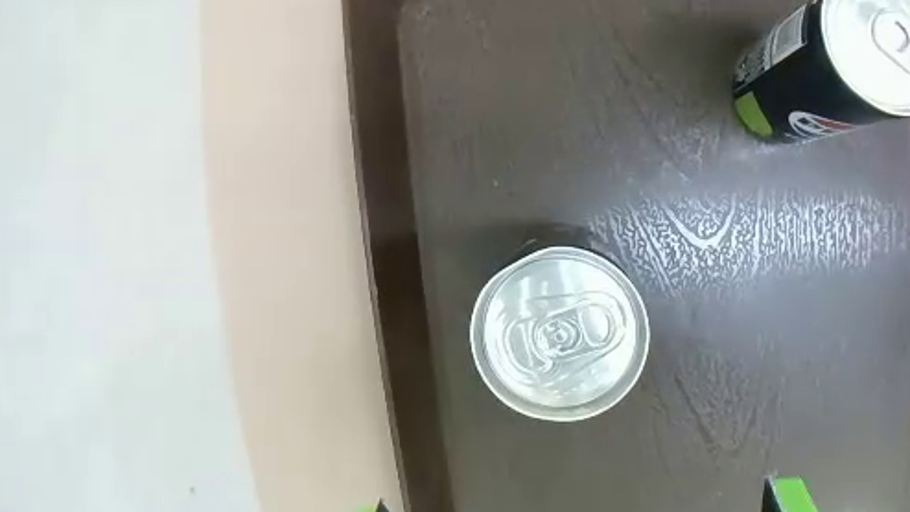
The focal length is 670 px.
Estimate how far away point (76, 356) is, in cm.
33.1
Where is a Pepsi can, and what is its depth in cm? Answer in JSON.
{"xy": [851, 52], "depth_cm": 17.7}
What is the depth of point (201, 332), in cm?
32.3
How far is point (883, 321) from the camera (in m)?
0.309
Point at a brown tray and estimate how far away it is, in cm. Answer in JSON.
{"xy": [697, 315], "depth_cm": 31.1}
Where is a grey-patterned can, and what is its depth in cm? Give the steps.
Position in the image: (560, 330)
Edges: (470, 334), (649, 334)
Apparent size = 649 - 470 = 179 px
True size ~ 5.2 cm
Depth = focal length * true size / apparent size = 670 * 5.2 / 179 = 19.5 cm
